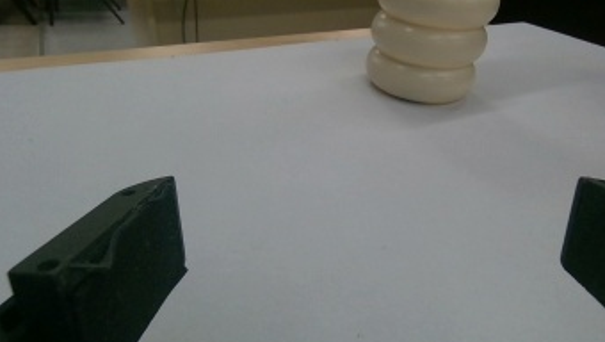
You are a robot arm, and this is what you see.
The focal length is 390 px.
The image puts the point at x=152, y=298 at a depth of eight centimetres.
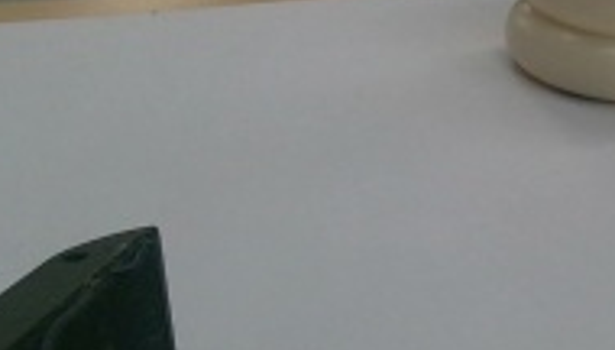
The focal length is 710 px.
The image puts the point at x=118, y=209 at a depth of twenty-six centimetres.
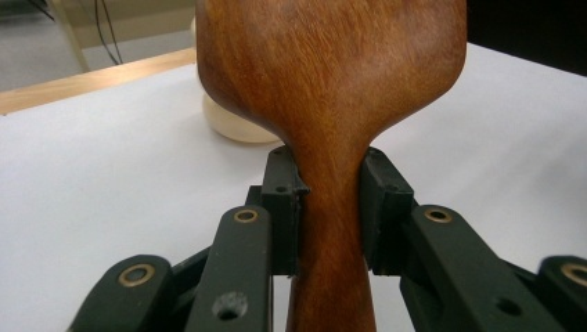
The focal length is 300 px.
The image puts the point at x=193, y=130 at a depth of twenty-nine centimetres.
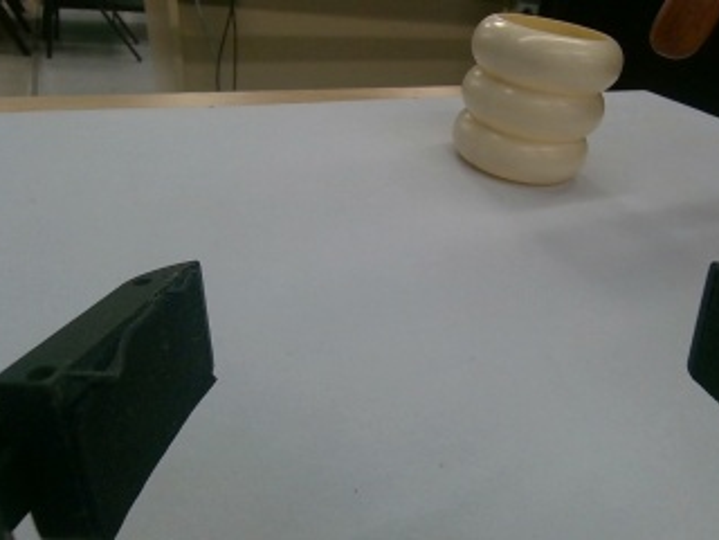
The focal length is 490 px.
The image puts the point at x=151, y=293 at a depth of eight centimetres.
